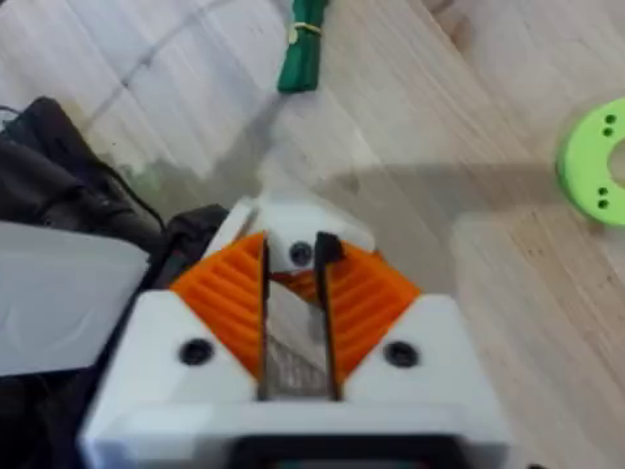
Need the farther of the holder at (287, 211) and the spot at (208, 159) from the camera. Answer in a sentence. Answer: In this photo, of the holder at (287, 211) and the spot at (208, 159), the more distant one is the spot at (208, 159).
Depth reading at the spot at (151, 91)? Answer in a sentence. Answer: From the lens, the spot at (151, 91) is about 15.4 inches away.
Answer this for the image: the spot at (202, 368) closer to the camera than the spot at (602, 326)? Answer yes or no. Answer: Yes
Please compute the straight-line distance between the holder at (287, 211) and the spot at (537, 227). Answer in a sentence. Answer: The real-world distance between the holder at (287, 211) and the spot at (537, 227) is approximately 9.3 inches.
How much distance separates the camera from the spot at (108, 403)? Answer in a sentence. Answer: As far as I can tell, the spot at (108, 403) is 4.4 inches from the camera.
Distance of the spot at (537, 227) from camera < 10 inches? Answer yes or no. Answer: No
